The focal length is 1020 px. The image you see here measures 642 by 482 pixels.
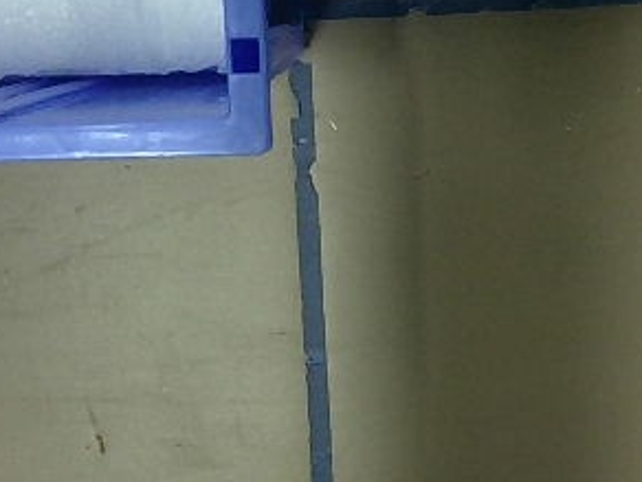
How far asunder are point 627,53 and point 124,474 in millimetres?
299

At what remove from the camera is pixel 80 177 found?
0.456m

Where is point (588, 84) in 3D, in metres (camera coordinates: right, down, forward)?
(0.115, -0.067, 0.433)

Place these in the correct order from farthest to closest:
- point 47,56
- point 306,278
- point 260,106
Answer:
point 306,278, point 47,56, point 260,106

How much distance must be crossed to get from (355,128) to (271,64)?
14.0 centimetres

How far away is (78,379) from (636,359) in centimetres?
25.6

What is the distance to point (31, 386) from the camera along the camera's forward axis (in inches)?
18.90

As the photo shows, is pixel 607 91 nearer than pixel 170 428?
Yes

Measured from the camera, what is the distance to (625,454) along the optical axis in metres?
0.471

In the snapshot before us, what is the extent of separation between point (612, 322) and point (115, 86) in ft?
0.787

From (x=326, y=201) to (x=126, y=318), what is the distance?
0.349 feet

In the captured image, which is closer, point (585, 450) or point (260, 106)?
point (260, 106)

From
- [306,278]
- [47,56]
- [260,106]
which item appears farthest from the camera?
[306,278]

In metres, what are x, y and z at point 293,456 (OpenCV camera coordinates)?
(-0.013, 0.100, 0.481)

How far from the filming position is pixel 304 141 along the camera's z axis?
1.463 feet

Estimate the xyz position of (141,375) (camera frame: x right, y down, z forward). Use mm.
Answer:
(-82, 62, 476)

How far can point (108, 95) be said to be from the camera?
0.377 metres

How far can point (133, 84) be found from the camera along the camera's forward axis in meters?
0.414

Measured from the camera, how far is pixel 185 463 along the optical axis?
1.589 ft

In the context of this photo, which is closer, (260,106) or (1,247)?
(260,106)

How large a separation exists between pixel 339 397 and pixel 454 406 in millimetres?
53

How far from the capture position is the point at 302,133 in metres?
0.445

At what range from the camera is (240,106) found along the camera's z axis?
30.3 cm
